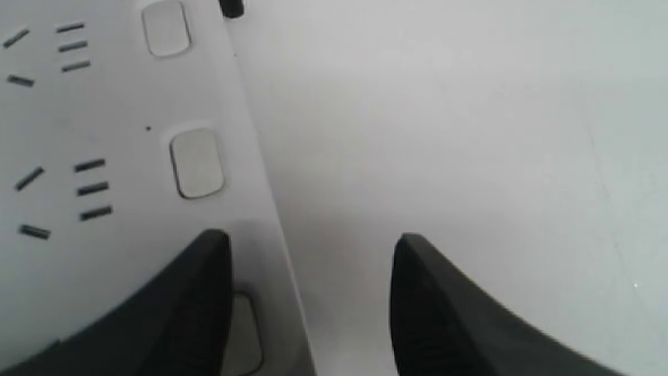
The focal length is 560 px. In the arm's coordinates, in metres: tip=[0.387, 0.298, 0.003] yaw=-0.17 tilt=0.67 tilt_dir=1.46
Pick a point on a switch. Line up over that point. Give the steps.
Switch: at (243, 335)
Going straight down, the gripper lands at: (312, 307)
Offset right in the image ≈ -0.014 m
Offset up in the image ≈ -0.006 m
Image right, in the arm's axes = (cos(yaw), sin(yaw)) = (cos(-0.17), sin(-0.17)) = (0.986, -0.169)
Image up, in the arm's axes = (-sin(yaw), cos(yaw)) = (0.169, 0.986)
Move = offset right × image right + offset up × image up = -0.014 × (0.986, -0.169) + (-0.006) × (0.169, 0.986) = (-0.015, -0.004) m
Target = tip + move = (0.387, 0.298) + (-0.015, -0.004) = (0.372, 0.294) m
Distance to move = √((-0.015)² + (-0.004)²) = 0.016 m
Lined up before the move (within 0.02 m)? 0.016 < 0.02, so yes
